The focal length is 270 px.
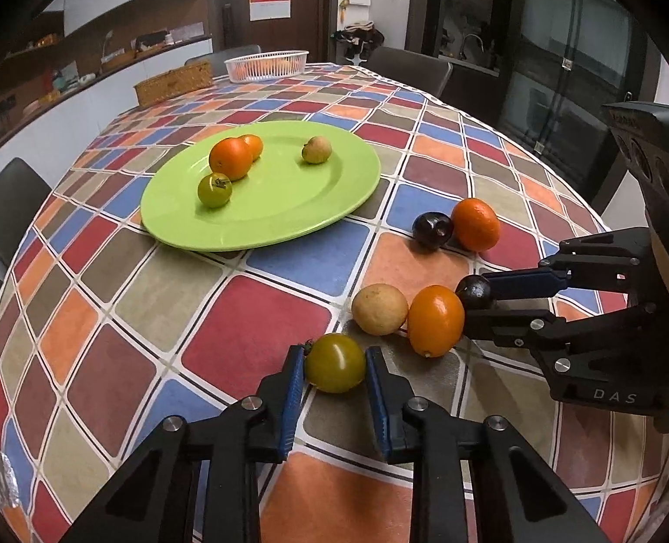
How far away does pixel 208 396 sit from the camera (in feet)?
0.377

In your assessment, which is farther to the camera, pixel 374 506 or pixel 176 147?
pixel 176 147

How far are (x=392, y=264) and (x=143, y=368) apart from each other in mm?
170

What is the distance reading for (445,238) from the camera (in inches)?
6.83

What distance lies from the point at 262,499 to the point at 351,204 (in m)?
0.182

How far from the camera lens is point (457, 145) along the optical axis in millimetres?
323

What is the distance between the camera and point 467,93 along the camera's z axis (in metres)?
1.740

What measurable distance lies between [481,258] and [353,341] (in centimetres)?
12.8

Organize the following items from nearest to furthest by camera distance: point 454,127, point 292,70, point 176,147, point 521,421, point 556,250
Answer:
point 521,421
point 556,250
point 176,147
point 454,127
point 292,70

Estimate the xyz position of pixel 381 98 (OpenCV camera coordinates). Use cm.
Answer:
(9.4, -35.4, 45.9)

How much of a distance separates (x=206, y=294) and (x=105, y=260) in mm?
125

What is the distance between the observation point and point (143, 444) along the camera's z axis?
0.051 meters

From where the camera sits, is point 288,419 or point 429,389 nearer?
point 288,419

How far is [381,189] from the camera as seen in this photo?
230mm

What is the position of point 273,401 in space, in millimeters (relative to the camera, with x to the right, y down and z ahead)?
(-21, 44, 82)

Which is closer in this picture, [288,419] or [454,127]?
[288,419]

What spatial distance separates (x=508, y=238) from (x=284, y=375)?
0.705 ft

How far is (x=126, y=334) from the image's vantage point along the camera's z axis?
0.132m

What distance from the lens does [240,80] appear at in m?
0.606

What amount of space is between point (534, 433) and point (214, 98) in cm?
74.8

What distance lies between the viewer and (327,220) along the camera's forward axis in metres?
0.168

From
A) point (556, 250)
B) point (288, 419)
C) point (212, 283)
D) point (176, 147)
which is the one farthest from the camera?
point (176, 147)

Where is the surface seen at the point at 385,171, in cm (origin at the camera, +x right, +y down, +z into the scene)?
(5.0, -10.0, 25.1)
